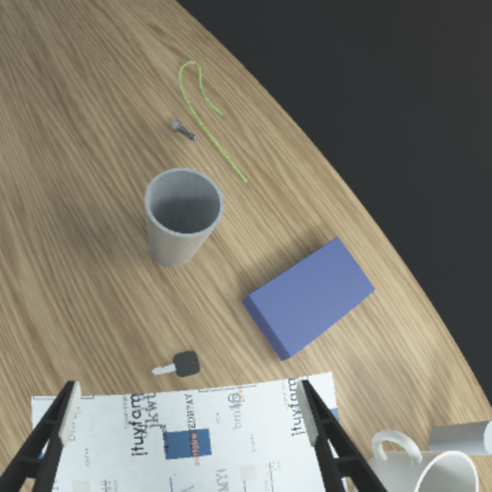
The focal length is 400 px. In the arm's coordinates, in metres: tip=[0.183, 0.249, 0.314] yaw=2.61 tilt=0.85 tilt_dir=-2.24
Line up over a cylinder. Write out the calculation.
Cylinder: pixel (469, 438)
Where the gripper would land if it went straight down: (148, 406)
Gap right in the picture ≈ 0.313 m
Gap up in the picture ≈ -0.061 m
Picture right, in the arm's axes = (cos(yaw), sin(yaw)) = (cos(2.61), sin(2.61)) = (-0.862, 0.507)
Picture up, in the arm's axes = (-sin(yaw), cos(yaw)) = (-0.507, -0.862)
Move = gap right * picture right + gap up * picture up = 0.313 * (-0.862, 0.507) + (-0.061) * (-0.507, -0.862) = (-0.239, 0.211) m
New position = tip + move = (0.183, 0.249) + (-0.239, 0.211) = (-0.056, 0.460) m
Length of the move = sqrt((-0.239)^2 + 0.211^2) = 0.319 m
Lined up before the move (within 0.02 m)? 0.319 >= 0.02, so no
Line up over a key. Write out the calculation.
Key: pixel (181, 365)
Where the gripper would land if it went straight down: (148, 406)
Gap right in the picture ≈ 0.028 m
Gap up in the picture ≈ 0.039 m
Picture right, in the arm's axes = (cos(yaw), sin(yaw)) = (cos(2.61), sin(2.61)) = (-0.862, 0.507)
Picture up, in the arm's axes = (-sin(yaw), cos(yaw)) = (-0.507, -0.862)
Move = gap right * picture right + gap up * picture up = 0.028 * (-0.862, 0.507) + 0.039 * (-0.507, -0.862) = (-0.044, -0.019) m
New position = tip + move = (0.183, 0.249) + (-0.044, -0.019) = (0.139, 0.230) m
Length of the move = sqrt((-0.044)^2 + (-0.019)^2) = 0.048 m
Lined up before the move (within 0.02 m)? 0.048 >= 0.02, so no
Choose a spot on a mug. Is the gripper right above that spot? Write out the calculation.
Mug: pixel (410, 472)
Where the gripper would land if it went straight down: (148, 406)
Gap right in the picture ≈ 0.219 m
Gap up in the picture ≈ -0.076 m
Picture right, in the arm's axes = (cos(yaw), sin(yaw)) = (cos(2.61), sin(2.61)) = (-0.862, 0.507)
Picture up, in the arm's axes = (-sin(yaw), cos(yaw)) = (-0.507, -0.862)
Move = gap right * picture right + gap up * picture up = 0.219 * (-0.862, 0.507) + (-0.076) * (-0.507, -0.862) = (-0.150, 0.177) m
New position = tip + move = (0.183, 0.249) + (-0.150, 0.177) = (0.033, 0.426) m
Length of the move = sqrt((-0.150)^2 + 0.177^2) = 0.232 m
Lined up (within 0.02 m)? 0.232 >= 0.02, so no
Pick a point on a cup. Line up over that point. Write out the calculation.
Cup: pixel (182, 213)
Where the gripper would land if it went straight down: (148, 406)
Gap right in the picture ≈ 0.025 m
Gap up in the picture ≈ 0.183 m
Picture right, in the arm's axes = (cos(yaw), sin(yaw)) = (cos(2.61), sin(2.61)) = (-0.862, 0.507)
Picture up, in the arm's axes = (-sin(yaw), cos(yaw)) = (-0.507, -0.862)
Move = gap right * picture right + gap up * picture up = 0.025 * (-0.862, 0.507) + 0.183 * (-0.507, -0.862) = (-0.114, -0.145) m
New position = tip + move = (0.183, 0.249) + (-0.114, -0.145) = (0.069, 0.104) m
Length of the move = sqrt((-0.114)^2 + (-0.145)^2) = 0.184 m
Lined up before the move (within 0.02 m)? 0.184 >= 0.02, so no
